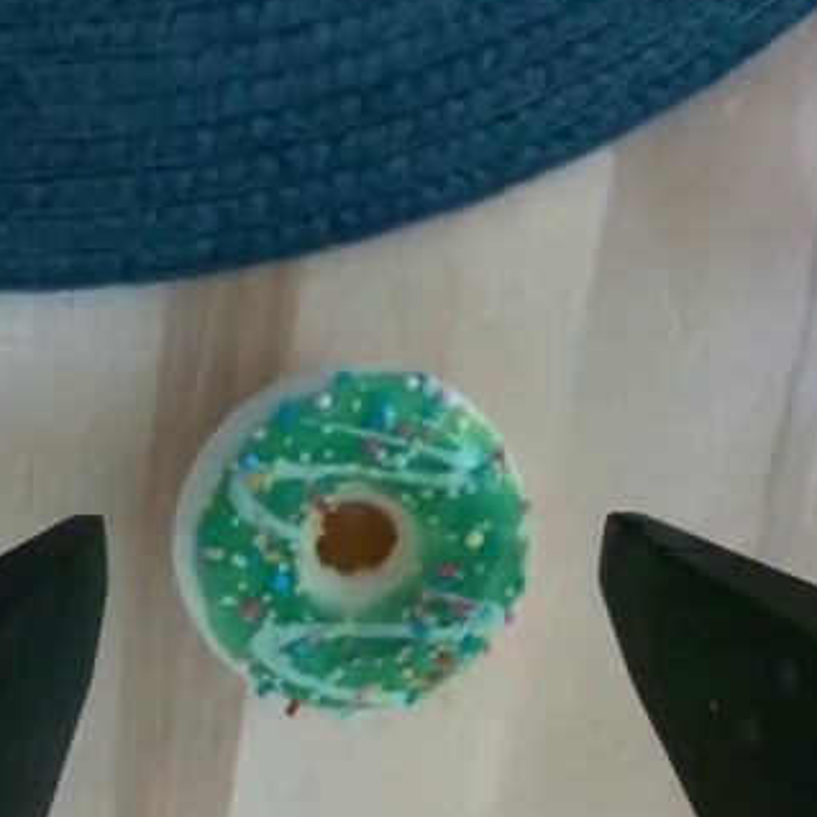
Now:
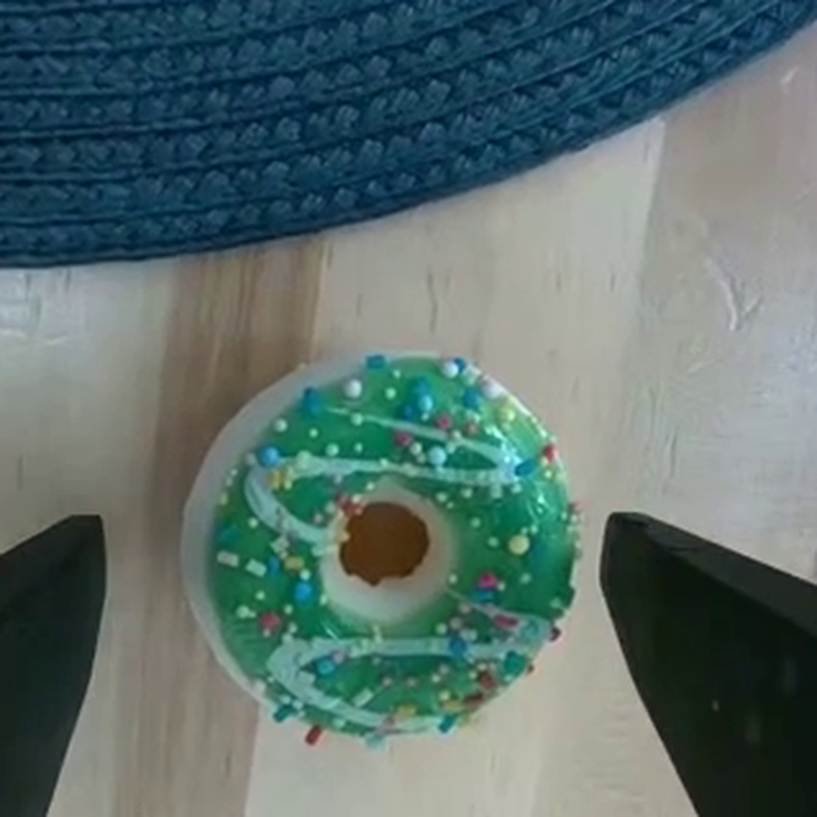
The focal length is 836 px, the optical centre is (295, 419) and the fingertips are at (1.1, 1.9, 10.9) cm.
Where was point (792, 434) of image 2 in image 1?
[733, 434]
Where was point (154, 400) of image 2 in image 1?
[151, 408]
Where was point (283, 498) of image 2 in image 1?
[262, 499]
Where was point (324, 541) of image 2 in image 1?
[300, 537]
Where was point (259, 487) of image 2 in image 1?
[241, 490]
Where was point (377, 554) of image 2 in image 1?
[349, 548]
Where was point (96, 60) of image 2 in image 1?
[94, 107]
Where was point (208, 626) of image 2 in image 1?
[197, 612]
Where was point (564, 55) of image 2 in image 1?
[520, 93]
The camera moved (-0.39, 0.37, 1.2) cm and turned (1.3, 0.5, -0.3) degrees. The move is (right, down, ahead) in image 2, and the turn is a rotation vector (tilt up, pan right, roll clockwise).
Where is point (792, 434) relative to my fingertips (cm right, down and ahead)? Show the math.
Same point in image 1: (733, 434)
Lens distortion: small
With the camera's turn undone = (733, 434) rotated by (-1.3, -0.5, 0.3) degrees = (724, 455)
Shift in x = 724 - 792 = -68 px
Pixels from centre = 724 - 295 = 429 px
Depth = (focal length * move right - pixels from centre * move ahead) / shift = (836 * (-0.39) - 429 * 1.2) / (-68) = (-326.04 - 514.8) / (-68) = -840.84 / (-68) = 12.4 cm
Right of the camera = (x - centre x) * depth / focal length = (792 - 295) * 12.4 / 836 = 7.4 cm
Down from the camera = (y - centre y) * depth / focal length = (434 - 419) * 12.4 / 836 = 0.2 cm
Offset = (right, down, depth) - fingertips = (7.4, 0.2, 12.4) - (1.1, 1.9, 10.9) = (6.3, -1.7, 1.5) cm
Between the fingers? no
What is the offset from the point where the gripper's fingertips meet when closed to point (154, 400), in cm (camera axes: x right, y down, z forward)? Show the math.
Same point in image 1: (151, 408)
Lens distortion: small
With the camera's turn undone = (151, 408) rotated by (-1.3, -0.5, 0.3) degrees = (143, 426)
Shift in y = 426 - 400 = 26 px
Pixels from centre = 426 - 419 = 7 px
Depth = (focal length * move down - pixels from centre * move ahead) / shift = (836 * 0.37 - 7 * 1.2) / 26 = (309.32 - 8.4) / 26 = 300.92 / 26 = 11.6 cm
Right of the camera = (x - centre x) * depth / focal length = (154 - 295) * 11.6 / 836 = -2.0 cm
Down from the camera = (y - centre y) * depth / focal length = (400 - 419) * 11.6 / 836 = -0.3 cm
Offset = (right, down, depth) - fingertips = (-2.0, -0.3, 11.6) - (1.1, 1.9, 10.9) = (-3.1, -2.2, 0.7) cm
Between the fingers? maybe
